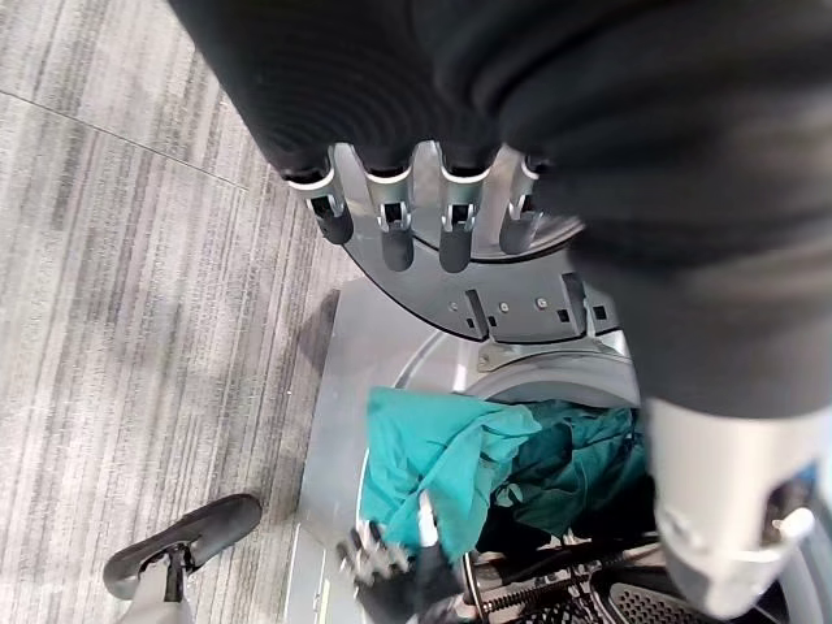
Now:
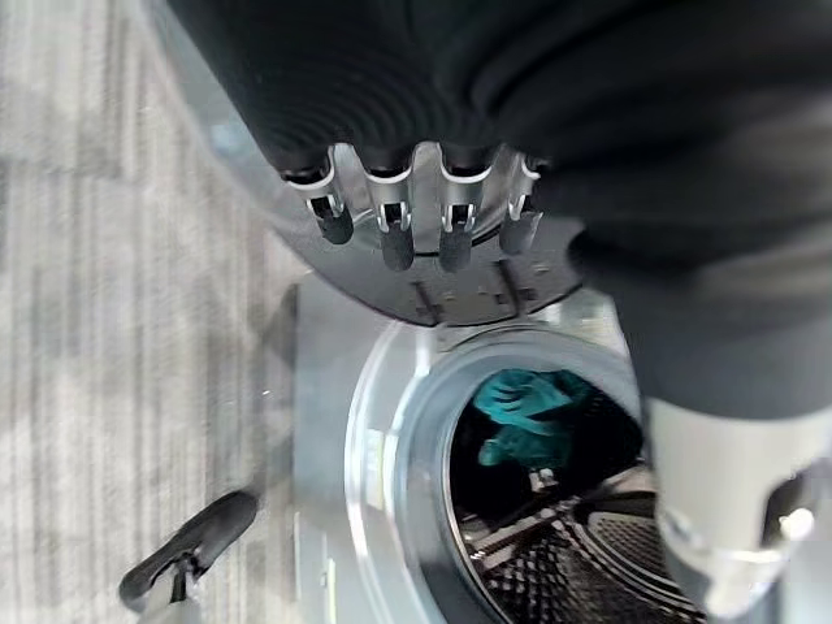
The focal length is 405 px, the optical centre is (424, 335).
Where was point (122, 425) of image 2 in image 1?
[143, 400]
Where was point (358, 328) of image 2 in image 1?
[395, 338]
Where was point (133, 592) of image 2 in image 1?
[119, 572]
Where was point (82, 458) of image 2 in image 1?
[97, 427]
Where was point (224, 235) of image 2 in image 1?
[275, 230]
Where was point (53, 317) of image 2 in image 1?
[100, 282]
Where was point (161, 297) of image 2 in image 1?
[206, 279]
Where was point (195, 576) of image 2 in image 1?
[187, 573]
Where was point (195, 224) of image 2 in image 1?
[251, 215]
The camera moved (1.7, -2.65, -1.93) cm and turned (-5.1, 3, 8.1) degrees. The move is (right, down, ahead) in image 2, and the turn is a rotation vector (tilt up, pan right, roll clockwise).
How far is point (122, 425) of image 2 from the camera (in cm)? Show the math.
In image 1: (143, 400)
Lens distortion: small
Corrected for the turn = (143, 400) rotated by (5.1, -3, -8.1) degrees = (125, 406)
Disparity in y = 406 - 425 = -19 px
Pixels from centre = 406 - 335 = 71 px
Depth = (focal length × move down - pixels from centre × move ahead) / disparity = (405 × (-2.65) - 71 × (-1.93)) / (-19) = (-1073.25 - (-137.03)) / (-19) = -936.22 / (-19) = 49.3 cm
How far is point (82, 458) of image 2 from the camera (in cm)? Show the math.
In image 1: (97, 427)
Lens distortion: small
Corrected for the turn = (97, 427) rotated by (5.1, -3, -8.1) degrees = (83, 440)
Disparity in y = 440 - 458 = -18 px
Pixels from centre = 440 - 335 = 105 px
Depth = (focal length × move down - pixels from centre × move ahead) / disparity = (405 × (-2.65) - 105 × (-1.93)) / (-18) = (-1073.25 - (-202.65)) / (-18) = -870.6 / (-18) = 48.4 cm
